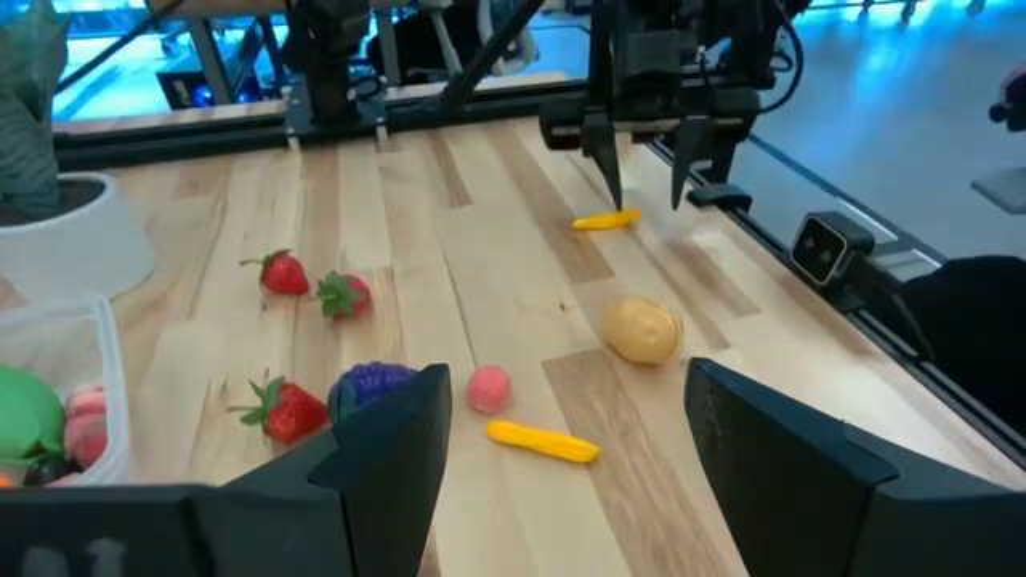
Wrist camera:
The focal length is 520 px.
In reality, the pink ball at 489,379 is 1.0 inches wide.
